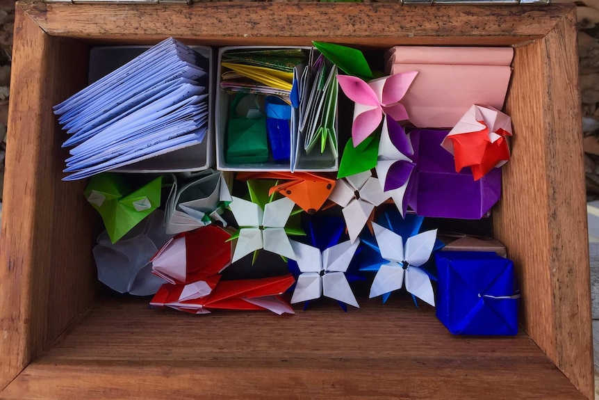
From where the picture was taken, the origami paper craft seen at (228, 295) is about 25.1 cm away.
The distance from the camera to the white origami star seen at (404, 264) is 24.6 cm.
The distance between the lens and the blue glossy origami cube seen at (476, 293) is 23.2 cm.
